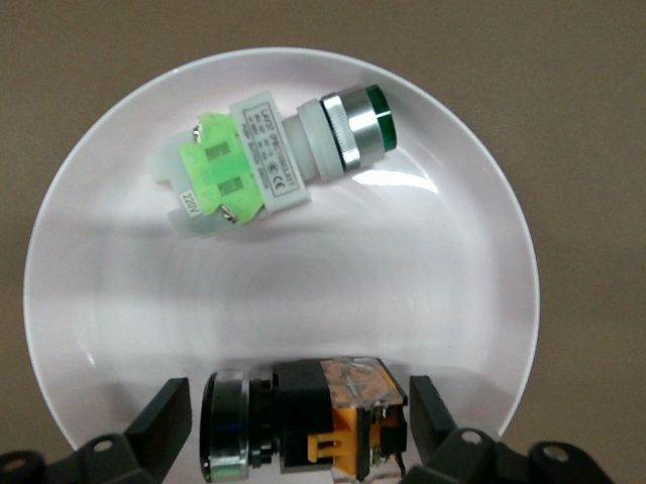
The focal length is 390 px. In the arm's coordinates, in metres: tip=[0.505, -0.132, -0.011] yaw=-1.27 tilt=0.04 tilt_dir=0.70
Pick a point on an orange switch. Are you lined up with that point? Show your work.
Orange switch: pixel (323, 404)
Spot straight below the gripper: (299, 385)
Gap right in the picture ~ 0.011 m
Gap up in the picture ~ 0.009 m (measured in the arm's xy plane; from this camera angle, the point appears below the landing spot)
Picture right, in the arm's axes = (cos(yaw), sin(yaw)) = (cos(-1.27), sin(-1.27)) = (0.296, -0.955)
Picture up, in the arm's axes = (-sin(yaw), cos(yaw)) = (0.955, 0.296)
Move = gap right * picture right + gap up * picture up = 0.011 * (0.296, -0.955) + 0.009 * (0.955, 0.296) = (0.012, -0.008) m
Goal = tip + move = (0.505, -0.132) + (0.012, -0.008) = (0.517, -0.140) m
Length of the move = sqrt(0.012**2 + (-0.008)**2) = 0.014 m
Lined up (within 0.02 m)? 0.014 < 0.02, so yes
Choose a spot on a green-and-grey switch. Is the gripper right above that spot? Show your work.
Green-and-grey switch: pixel (268, 162)
Spot straight below the gripper: (299, 385)
Gap right in the picture ~ -0.005 m
Gap up in the picture ~ 0.088 m
Picture right, in the arm's axes = (cos(yaw), sin(yaw)) = (cos(-1.27), sin(-1.27)) = (0.296, -0.955)
Picture up, in the arm's axes = (-sin(yaw), cos(yaw)) = (0.955, 0.296)
Move = gap right * picture right + gap up * picture up = -0.005 * (0.296, -0.955) + 0.088 * (0.955, 0.296) = (0.083, 0.031) m
Goal = tip + move = (0.505, -0.132) + (0.083, 0.031) = (0.588, -0.101) m
Length of the move = sqrt(0.083**2 + 0.031**2) = 0.089 m
Lined up (within 0.02 m)? 0.089 >= 0.02, so no
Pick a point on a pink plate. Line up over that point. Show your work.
Pink plate: pixel (121, 303)
Spot straight below the gripper: (299, 385)
Gap right in the picture ~ -0.070 m
Gap up in the picture ~ 0.037 m
Picture right, in the arm's axes = (cos(yaw), sin(yaw)) = (cos(-1.27), sin(-1.27)) = (0.296, -0.955)
Picture up, in the arm's axes = (-sin(yaw), cos(yaw)) = (0.955, 0.296)
Move = gap right * picture right + gap up * picture up = -0.070 * (0.296, -0.955) + 0.037 * (0.955, 0.296) = (0.015, 0.078) m
Goal = tip + move = (0.505, -0.132) + (0.015, 0.078) = (0.520, -0.054) m
Length of the move = sqrt(0.015**2 + 0.078**2) = 0.079 m
Lined up to begin with (within 0.02 m)? 0.079 >= 0.02, so no
